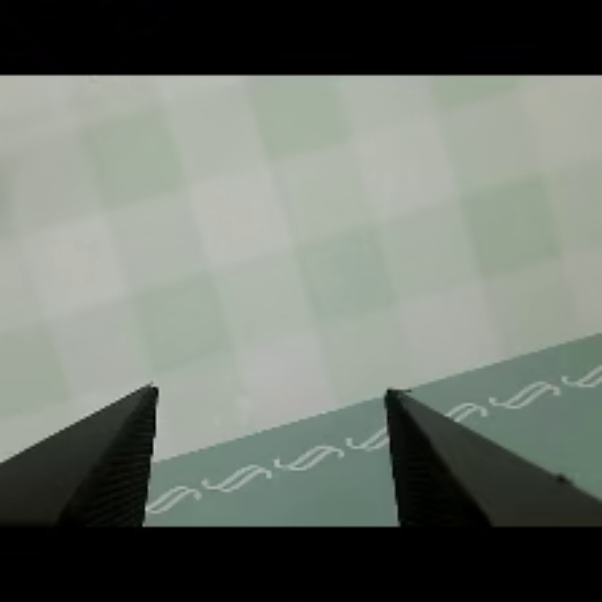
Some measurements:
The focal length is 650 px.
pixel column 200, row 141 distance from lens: 0.29 meters
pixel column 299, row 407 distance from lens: 0.30 meters
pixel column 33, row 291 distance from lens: 0.29 meters
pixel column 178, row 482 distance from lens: 0.30 meters
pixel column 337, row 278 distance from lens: 0.29 meters
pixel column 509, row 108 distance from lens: 0.29 meters
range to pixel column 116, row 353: 0.30 meters
